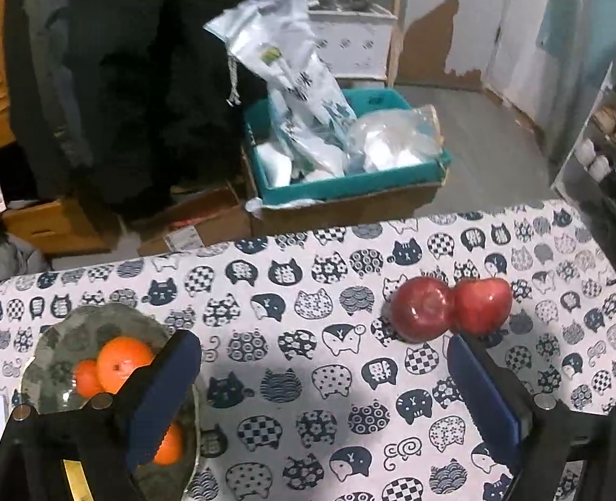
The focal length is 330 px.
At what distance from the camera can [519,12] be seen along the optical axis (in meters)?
1.10

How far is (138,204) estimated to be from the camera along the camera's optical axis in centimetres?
75.8

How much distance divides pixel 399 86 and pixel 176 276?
1.60m

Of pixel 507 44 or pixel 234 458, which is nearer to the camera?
pixel 234 458

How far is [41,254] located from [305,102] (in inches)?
34.58

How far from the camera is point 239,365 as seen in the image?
0.29m

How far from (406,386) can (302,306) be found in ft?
0.47

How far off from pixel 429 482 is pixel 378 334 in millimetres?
173

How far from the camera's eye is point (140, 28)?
354 millimetres

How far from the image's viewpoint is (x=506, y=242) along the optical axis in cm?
40.8

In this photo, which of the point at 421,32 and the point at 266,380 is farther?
the point at 421,32

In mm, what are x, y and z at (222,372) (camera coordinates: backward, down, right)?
(-291, 117, -83)

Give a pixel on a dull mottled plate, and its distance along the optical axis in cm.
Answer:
[54,360], 30.0 cm

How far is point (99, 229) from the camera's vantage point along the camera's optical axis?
75.8 centimetres

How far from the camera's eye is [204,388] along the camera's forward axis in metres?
0.28

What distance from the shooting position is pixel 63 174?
495 mm

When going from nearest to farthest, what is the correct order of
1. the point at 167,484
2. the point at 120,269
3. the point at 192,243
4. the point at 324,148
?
the point at 167,484 → the point at 120,269 → the point at 324,148 → the point at 192,243

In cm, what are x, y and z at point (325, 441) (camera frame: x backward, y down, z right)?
(-26.7, 17.9, 1.5)
